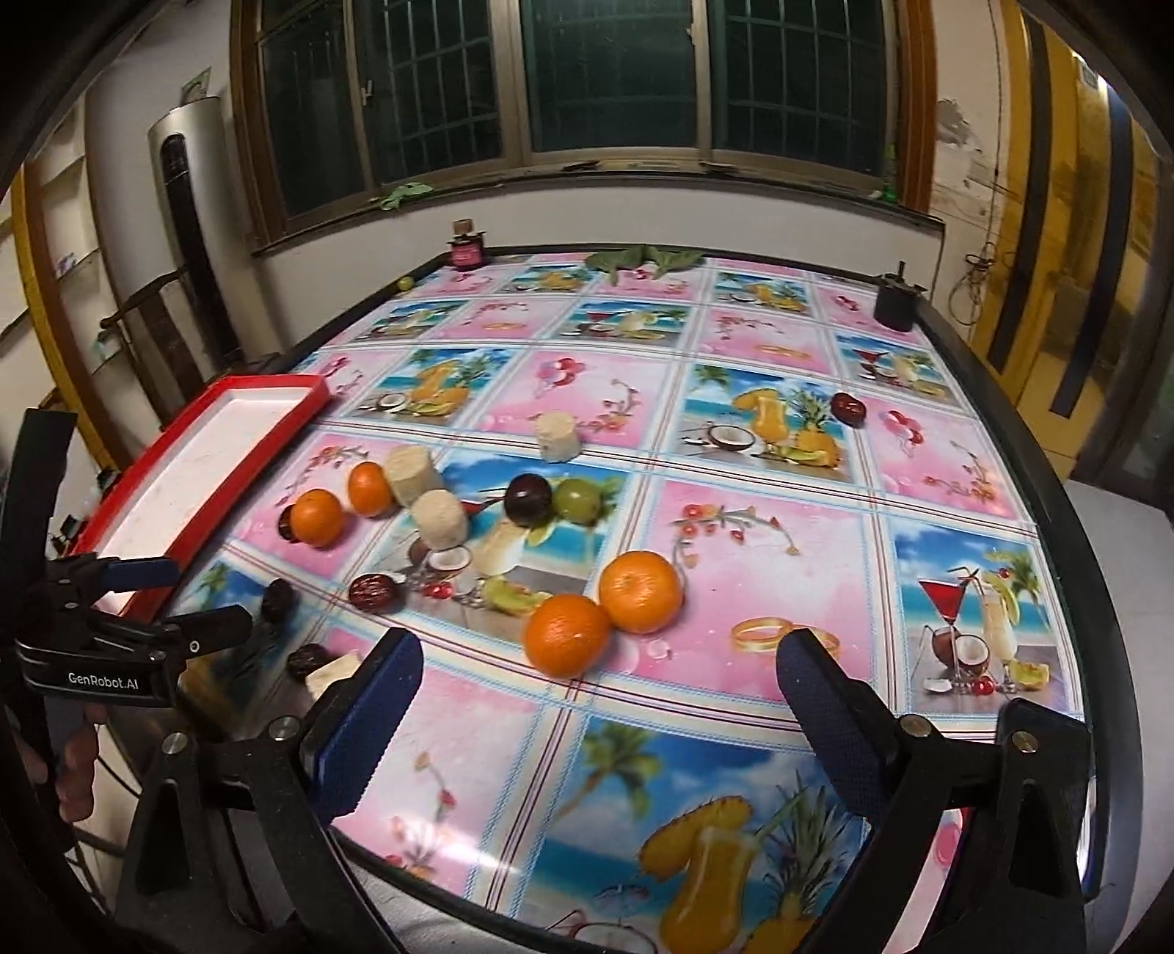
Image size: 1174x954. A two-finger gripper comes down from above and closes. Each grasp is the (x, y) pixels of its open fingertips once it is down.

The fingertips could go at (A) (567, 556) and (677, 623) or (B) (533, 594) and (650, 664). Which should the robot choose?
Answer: B

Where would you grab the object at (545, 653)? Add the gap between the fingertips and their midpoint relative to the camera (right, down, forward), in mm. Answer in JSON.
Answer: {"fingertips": [[504, 664], [636, 633]], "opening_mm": 60, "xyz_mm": [-13, 63, 189]}

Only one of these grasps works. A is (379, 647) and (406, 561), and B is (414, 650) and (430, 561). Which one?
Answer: A

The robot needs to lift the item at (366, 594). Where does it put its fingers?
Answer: [[365, 633], [387, 570]]

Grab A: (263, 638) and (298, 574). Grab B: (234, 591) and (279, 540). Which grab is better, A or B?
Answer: A

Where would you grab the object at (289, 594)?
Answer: [[252, 598], [317, 609]]

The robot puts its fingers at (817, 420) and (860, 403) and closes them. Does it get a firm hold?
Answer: Yes

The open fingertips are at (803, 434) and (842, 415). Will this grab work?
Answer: No

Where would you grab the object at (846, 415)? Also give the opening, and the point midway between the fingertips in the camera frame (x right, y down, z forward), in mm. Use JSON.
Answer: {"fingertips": [[822, 400], [872, 428]], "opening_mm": 48, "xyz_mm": [194, -71, 311]}

